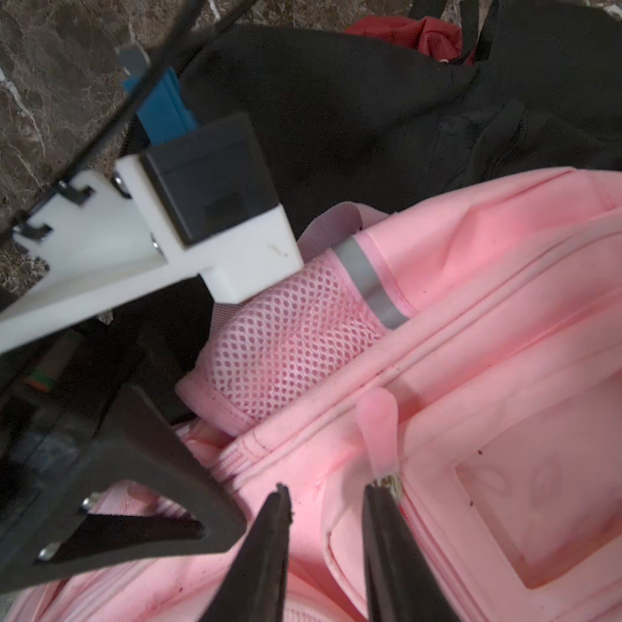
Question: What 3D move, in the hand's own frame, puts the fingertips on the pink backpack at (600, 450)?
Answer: 113mm to the right / 26mm down / 44mm forward

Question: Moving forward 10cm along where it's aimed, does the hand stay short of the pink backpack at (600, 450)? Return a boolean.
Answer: False

